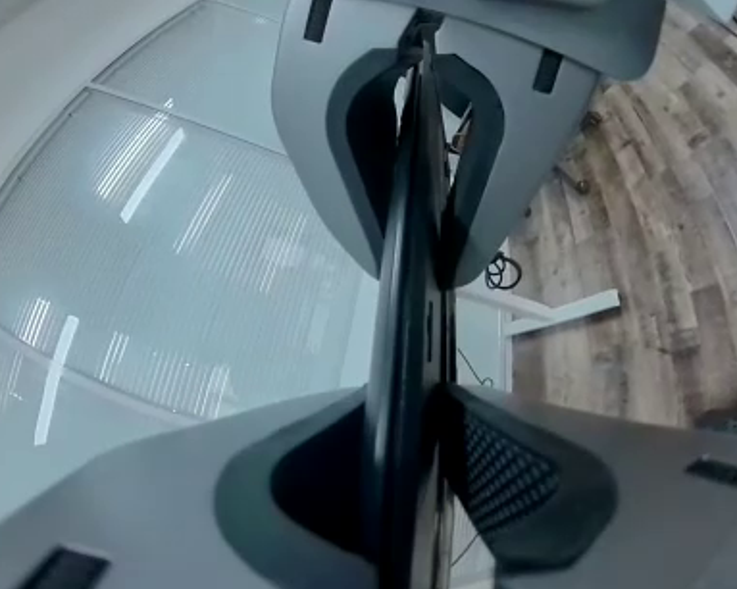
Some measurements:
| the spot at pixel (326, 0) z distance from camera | 0.053 metres |
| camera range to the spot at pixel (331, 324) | 1.028 metres |
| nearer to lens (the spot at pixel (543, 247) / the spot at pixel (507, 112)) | The spot at pixel (507, 112) |
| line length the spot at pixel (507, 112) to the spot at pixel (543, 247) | 1.355 metres |
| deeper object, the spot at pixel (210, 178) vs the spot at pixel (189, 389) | The spot at pixel (210, 178) |
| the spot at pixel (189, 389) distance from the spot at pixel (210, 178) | 0.731 metres |
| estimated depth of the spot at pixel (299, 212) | 1.069 metres |
